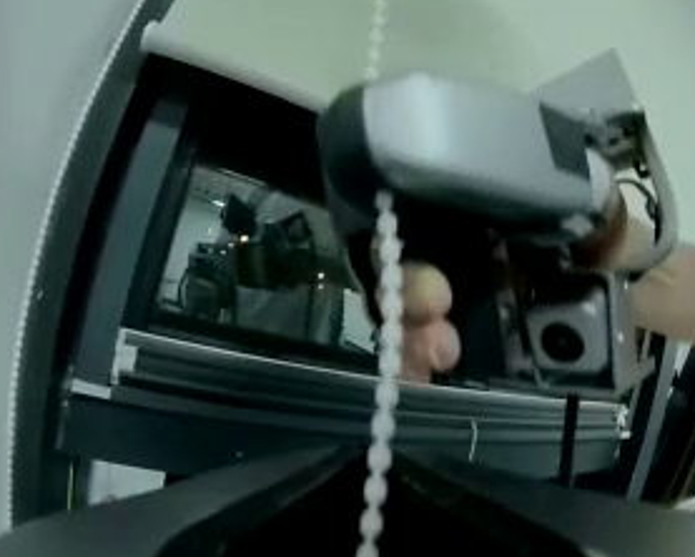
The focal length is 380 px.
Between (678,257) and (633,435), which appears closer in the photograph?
(678,257)

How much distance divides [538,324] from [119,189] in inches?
11.27

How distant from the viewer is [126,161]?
0.259 meters

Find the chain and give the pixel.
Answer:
(387, 377)

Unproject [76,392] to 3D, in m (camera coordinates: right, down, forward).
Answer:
(-0.202, 0.086, 0.246)

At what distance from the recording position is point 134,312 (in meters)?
0.272

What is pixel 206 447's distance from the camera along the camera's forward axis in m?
0.288

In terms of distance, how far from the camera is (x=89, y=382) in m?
0.250

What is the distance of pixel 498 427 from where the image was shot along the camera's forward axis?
40.5cm

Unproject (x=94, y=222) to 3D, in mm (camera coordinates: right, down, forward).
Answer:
(-188, -41, 252)

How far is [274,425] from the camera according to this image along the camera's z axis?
30.9 cm

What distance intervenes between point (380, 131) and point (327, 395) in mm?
296

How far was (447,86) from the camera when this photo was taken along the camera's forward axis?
0.072 metres

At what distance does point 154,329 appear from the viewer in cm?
28.3

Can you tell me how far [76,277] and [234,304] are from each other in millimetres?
125

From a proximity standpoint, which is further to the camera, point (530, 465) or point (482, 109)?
point (530, 465)

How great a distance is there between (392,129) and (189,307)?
273 millimetres

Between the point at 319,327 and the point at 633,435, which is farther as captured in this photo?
the point at 633,435
